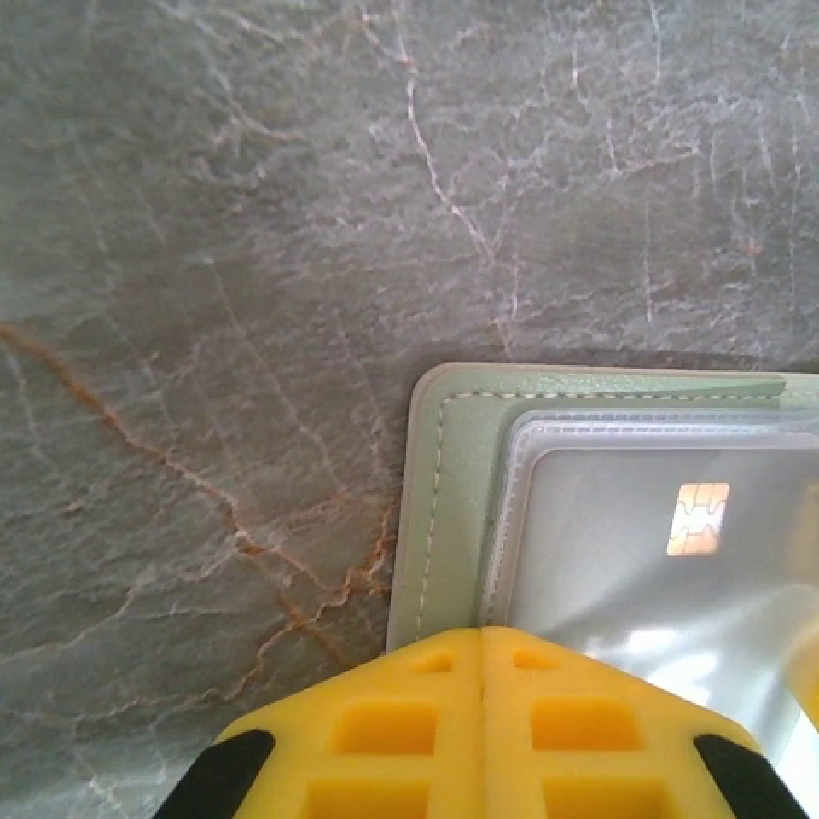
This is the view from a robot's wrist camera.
Operator question: is the pale chip card on the right of the gripper?
a: Yes b: No
Answer: a
How much further along its pointing direction must the tool tip go to reach the level of the pale chip card?
Answer: 1.1 cm
